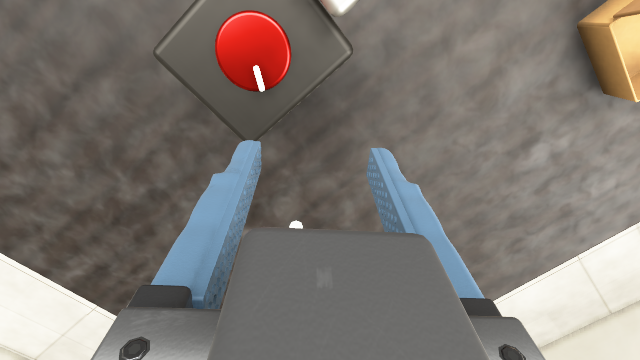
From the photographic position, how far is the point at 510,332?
6.1 centimetres

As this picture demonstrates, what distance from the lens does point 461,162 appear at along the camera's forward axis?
0.482 meters

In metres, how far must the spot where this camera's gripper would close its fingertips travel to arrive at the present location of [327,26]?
0.153

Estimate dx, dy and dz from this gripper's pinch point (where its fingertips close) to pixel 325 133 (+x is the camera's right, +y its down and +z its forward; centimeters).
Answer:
(1.1, -5.6, 28.1)

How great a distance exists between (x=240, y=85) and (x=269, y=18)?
61 millimetres

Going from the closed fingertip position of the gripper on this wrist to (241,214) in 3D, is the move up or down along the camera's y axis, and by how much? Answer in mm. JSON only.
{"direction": "down", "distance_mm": 25}

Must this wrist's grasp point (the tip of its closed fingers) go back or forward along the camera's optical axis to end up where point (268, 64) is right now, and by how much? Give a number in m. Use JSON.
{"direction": "forward", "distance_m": 0.103}

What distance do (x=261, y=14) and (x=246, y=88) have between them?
0.062 m

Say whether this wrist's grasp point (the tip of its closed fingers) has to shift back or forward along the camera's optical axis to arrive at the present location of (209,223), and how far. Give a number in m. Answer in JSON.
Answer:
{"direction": "back", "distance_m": 0.069}

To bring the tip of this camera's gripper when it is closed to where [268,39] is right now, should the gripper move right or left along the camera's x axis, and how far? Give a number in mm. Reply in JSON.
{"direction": "left", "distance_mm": 41}

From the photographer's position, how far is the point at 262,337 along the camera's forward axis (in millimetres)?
34

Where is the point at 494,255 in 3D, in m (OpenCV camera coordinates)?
(0.324, 0.140, 0.576)

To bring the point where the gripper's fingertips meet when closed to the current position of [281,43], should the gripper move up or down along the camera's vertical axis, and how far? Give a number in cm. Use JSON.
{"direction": "up", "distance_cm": 10.5}

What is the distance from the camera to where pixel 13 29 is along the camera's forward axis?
37.0cm

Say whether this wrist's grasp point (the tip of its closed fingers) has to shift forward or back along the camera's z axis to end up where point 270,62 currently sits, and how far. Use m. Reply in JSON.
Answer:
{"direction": "forward", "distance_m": 0.103}

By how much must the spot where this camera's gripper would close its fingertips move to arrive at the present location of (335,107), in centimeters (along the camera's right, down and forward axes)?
(2.4, -8.9, 26.4)

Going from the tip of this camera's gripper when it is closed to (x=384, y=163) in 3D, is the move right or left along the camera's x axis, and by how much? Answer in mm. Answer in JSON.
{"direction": "right", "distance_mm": 34}

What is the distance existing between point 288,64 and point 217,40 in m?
0.062

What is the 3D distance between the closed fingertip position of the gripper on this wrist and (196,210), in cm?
7.7

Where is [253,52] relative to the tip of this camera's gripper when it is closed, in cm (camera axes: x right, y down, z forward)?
(-5.5, -9.8, 9.8)
